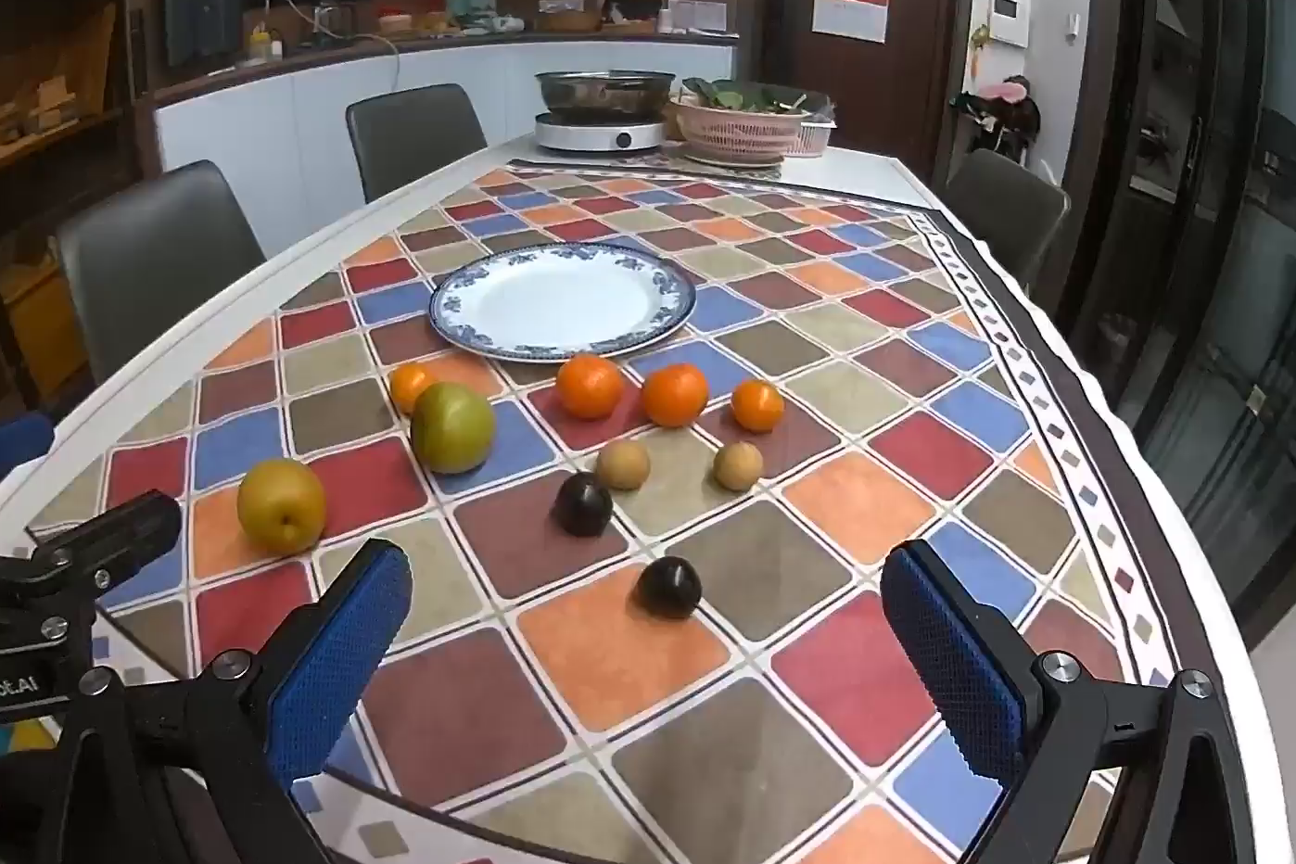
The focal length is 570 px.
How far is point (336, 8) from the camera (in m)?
1.35
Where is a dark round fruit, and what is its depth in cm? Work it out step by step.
Pixel: (583, 506)
Edge pixels: (561, 485), (604, 528)
Apparent size = sqrt((604 - 561)**2 + (528 - 485)**2) = 61 px
Physical size ~ 2.9 cm
Depth = focal length * physical size / apparent size = 570 * 2.9 / 61 = 27.1 cm
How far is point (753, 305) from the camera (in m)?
0.48
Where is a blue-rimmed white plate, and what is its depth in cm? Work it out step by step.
Pixel: (573, 298)
Edge pixels: (430, 321), (692, 284)
Apparent size = sqrt((692 - 430)**2 + (321 - 284)**2) = 265 px
Physical size ~ 21.7 cm
Depth = focal length * physical size / apparent size = 570 * 21.7 / 265 = 46.7 cm
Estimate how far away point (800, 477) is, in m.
0.31
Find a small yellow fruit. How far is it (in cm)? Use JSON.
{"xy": [738, 464], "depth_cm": 28.7}
